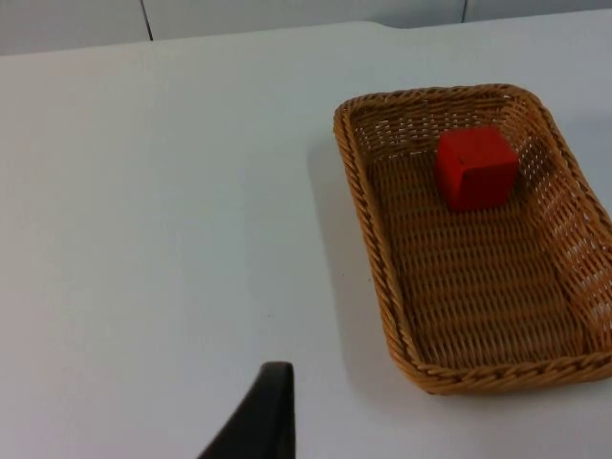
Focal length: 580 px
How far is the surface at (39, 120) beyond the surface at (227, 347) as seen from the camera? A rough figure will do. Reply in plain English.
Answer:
Roughly 7 inches farther from the camera.
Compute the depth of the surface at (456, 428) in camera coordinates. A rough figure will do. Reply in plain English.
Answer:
The surface at (456, 428) sits about 16 inches away.
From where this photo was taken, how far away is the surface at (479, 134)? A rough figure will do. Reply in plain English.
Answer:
Maybe 20 inches.
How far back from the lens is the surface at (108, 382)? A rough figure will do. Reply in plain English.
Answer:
The surface at (108, 382) sits about 17 inches away.
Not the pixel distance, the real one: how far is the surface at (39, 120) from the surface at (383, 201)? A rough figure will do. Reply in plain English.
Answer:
approx 15 inches
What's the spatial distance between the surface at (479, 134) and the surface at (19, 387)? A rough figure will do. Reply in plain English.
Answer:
Around 16 inches, point to point.
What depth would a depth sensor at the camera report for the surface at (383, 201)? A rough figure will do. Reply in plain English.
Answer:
Looks like 21 inches.
